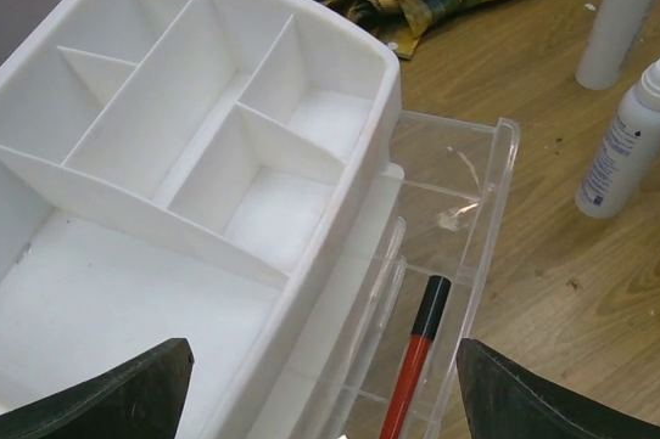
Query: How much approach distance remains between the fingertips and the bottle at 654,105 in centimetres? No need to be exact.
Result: 23 cm
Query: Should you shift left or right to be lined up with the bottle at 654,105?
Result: right
